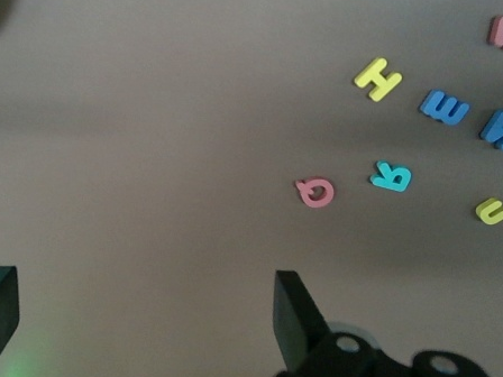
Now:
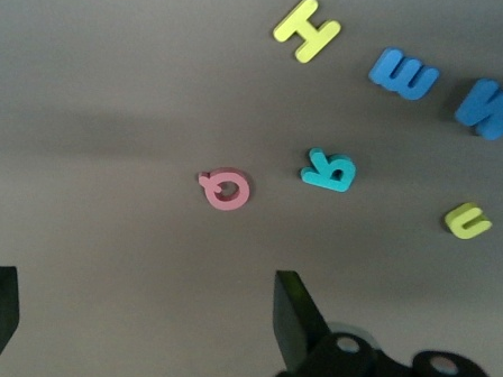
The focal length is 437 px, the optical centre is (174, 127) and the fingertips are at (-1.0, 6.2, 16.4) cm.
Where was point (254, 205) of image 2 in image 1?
[336, 203]
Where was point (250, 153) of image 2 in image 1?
[334, 165]
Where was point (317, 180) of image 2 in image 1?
[383, 183]
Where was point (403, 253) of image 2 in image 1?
[445, 236]
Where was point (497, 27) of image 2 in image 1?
out of view
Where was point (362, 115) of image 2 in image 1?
[415, 136]
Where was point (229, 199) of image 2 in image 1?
[319, 199]
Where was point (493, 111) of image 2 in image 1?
out of view
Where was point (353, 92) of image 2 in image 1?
[409, 120]
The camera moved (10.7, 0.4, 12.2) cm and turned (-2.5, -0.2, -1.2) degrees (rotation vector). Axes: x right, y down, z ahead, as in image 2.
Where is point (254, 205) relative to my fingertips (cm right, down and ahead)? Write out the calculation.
Match in image 1: (336, 203)
Lens distortion: small
With the camera's turn undone = (336, 203) rotated by (2.5, 0.2, 1.2) degrees = (335, 187)
Parallax in x = 335 − 254 = 81 px
Pixels from centre = 335 − 174 = 161 px
Depth = (focal length × move right − pixels from centre × move ahead) / parallax = (437 × 10.7 − 161 × 12.2) / 81 = (4675.9 − 1964.2) / 81 = 2711.7 / 81 = 33.5 cm
Right of the camera = (x − centre x) × depth / focal length = (254 − 174) × 33.5 / 437 = 6.1 cm
Down from the camera = (y − centre y) × depth / focal length = (205 − 127) × 33.5 / 437 = 6.0 cm
Offset = (right, down, depth) − fingertips = (6.1, 6.0, 33.5) − (-1.0, 6.2, 16.4) = (7.1, -0.2, 17.1) cm
Would the fingertips close on that exact spot? no
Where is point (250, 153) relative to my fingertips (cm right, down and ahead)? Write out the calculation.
Match in image 1: (334, 165)
Lens distortion: small
With the camera's turn undone = (334, 165) rotated by (2.5, 0.2, 1.2) degrees = (335, 149)
Parallax in x = 335 − 250 = 85 px
Pixels from centre = 335 − 174 = 161 px
Depth = (focal length × move right − pixels from centre × move ahead) / parallax = (437 × 10.7 − 161 × 12.2) / 85 = (4675.9 − 1964.2) / 85 = 2711.7 / 85 = 31.9 cm
Right of the camera = (x − centre x) × depth / focal length = (250 − 174) × 31.9 / 437 = 5.5 cm
Down from the camera = (y − centre y) × depth / focal length = (153 − 127) × 31.9 / 437 = 1.9 cm
Offset = (right, down, depth) − fingertips = (5.5, 1.9, 31.9) − (-1.0, 6.2, 16.4) = (6.5, -4.3, 15.5) cm
Would the fingertips close on that exact spot? no
